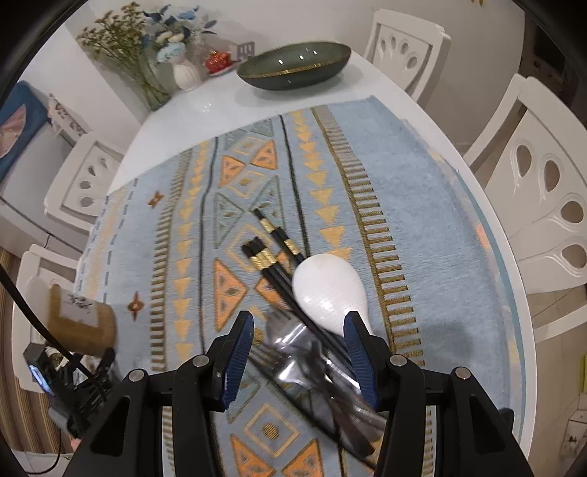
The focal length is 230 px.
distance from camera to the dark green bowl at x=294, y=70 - 30.6 centimeters.
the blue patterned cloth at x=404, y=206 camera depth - 22.6 centimeters.
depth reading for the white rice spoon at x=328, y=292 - 19.9 centimeters.
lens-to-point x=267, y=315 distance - 21.9 centimeters.
